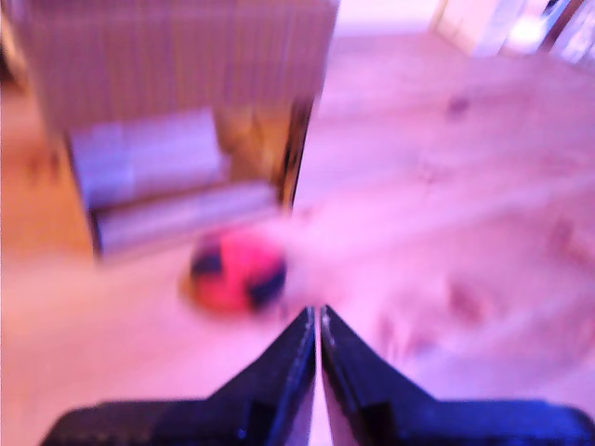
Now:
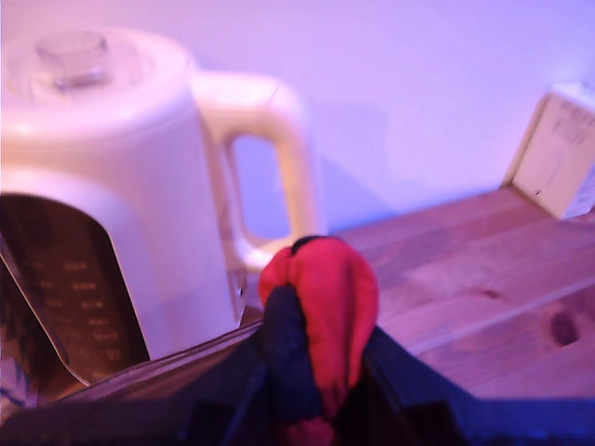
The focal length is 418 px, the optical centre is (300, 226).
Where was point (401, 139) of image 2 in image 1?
out of view
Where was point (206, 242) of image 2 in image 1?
out of view
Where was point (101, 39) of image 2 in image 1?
out of view
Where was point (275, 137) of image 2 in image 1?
out of view
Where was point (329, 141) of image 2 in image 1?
out of view
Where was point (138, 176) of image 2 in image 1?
out of view
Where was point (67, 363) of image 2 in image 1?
out of view
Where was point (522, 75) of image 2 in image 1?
out of view
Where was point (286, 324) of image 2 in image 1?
on the gripper
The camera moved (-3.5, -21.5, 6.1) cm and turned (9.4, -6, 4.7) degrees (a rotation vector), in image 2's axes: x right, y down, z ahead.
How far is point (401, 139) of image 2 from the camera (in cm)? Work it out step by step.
In image 1: out of view, so can't triangulate
Depth by eye: about 47.7 cm
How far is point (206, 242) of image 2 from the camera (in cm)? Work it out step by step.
In image 1: out of view, so can't triangulate
Depth by eye: about 27.5 cm
